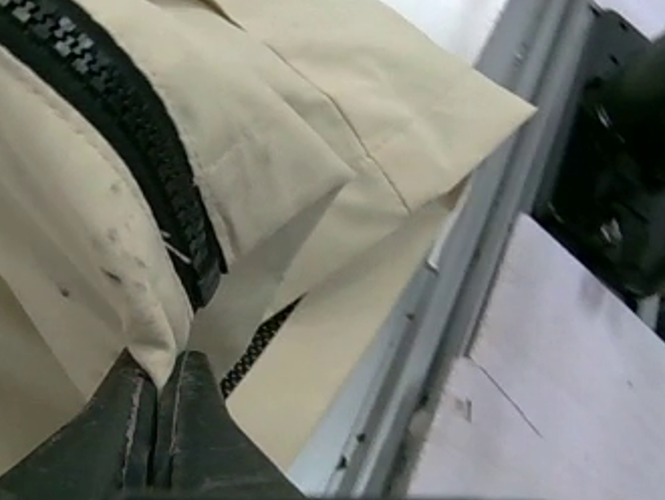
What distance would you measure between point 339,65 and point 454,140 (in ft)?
0.175

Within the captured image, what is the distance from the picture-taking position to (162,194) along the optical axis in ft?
0.449

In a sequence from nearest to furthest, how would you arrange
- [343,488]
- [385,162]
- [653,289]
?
[343,488]
[385,162]
[653,289]

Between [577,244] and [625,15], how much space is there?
21.6 centimetres

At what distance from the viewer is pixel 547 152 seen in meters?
0.408

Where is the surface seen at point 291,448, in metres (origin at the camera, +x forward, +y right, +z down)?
(0.244, -0.013, 0.061)

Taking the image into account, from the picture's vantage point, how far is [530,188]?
1.273ft

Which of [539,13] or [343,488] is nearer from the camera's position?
[343,488]

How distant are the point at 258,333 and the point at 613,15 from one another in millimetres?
362

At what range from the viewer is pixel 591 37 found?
0.487m

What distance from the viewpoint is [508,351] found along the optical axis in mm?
328

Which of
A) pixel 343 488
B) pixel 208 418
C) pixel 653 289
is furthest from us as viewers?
pixel 653 289

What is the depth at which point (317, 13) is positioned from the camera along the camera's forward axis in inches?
12.69

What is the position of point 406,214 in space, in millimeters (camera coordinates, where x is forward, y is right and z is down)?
(293, 25, -13)

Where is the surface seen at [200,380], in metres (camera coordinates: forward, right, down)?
(0.124, -0.021, 0.021)

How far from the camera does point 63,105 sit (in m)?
0.131

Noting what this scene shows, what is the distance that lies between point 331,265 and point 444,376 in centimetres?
6.6

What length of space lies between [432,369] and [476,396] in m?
0.019

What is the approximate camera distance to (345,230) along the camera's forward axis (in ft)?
0.900

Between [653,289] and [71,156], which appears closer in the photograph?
[71,156]

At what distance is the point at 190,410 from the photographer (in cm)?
10.8

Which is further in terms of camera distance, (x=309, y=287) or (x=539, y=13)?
(x=539, y=13)

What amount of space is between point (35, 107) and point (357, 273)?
0.173 meters
